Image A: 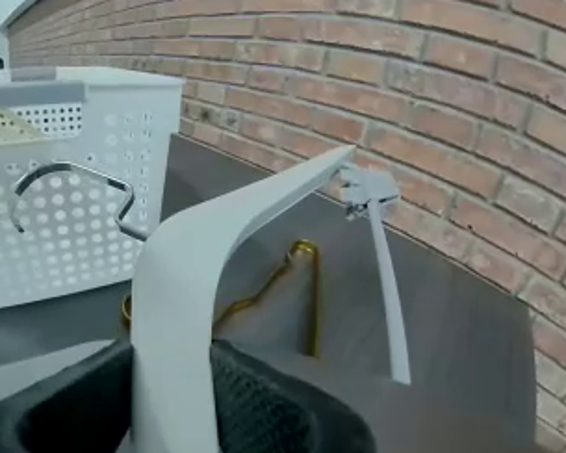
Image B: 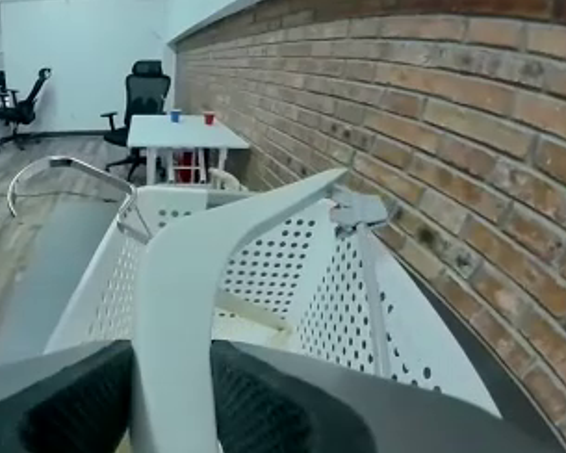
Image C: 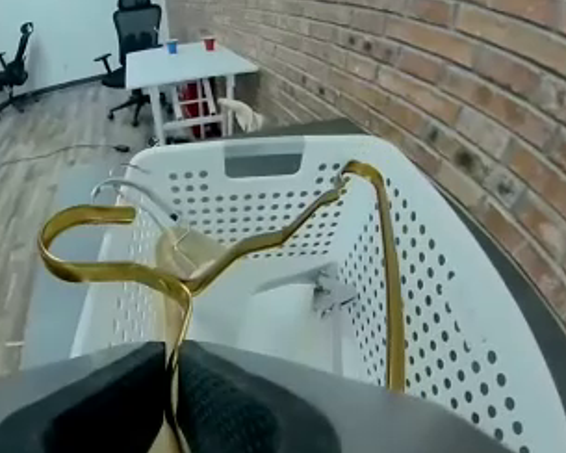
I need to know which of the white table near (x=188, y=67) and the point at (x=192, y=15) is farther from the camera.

The point at (x=192, y=15), it's more distant.

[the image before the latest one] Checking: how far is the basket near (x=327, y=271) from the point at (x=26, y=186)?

Around 282.6 cm.

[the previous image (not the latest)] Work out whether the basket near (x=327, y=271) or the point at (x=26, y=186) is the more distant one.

the point at (x=26, y=186)

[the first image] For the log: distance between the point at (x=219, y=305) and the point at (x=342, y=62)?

About 49.2 cm, straight-line.

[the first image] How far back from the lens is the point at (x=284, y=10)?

I'd estimate 52.6 cm.

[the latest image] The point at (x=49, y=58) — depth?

242.7 cm from the camera.

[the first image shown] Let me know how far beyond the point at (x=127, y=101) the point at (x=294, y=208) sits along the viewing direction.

Something like 37.7 cm.

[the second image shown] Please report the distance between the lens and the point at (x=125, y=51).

Looks like 290.5 cm.

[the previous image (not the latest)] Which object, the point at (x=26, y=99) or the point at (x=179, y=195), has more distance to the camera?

The point at (x=26, y=99) is the farther one.

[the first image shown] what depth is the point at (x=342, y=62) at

It's roughly 51.8 cm from the lens.

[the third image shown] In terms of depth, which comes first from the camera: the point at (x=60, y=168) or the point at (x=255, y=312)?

The point at (x=255, y=312), it seems.

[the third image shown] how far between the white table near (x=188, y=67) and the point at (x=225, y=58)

About 21.4 cm apart.

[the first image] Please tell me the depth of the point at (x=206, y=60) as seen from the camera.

Roughly 66.8 cm.

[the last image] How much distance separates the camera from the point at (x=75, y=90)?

Approximately 285.1 cm.

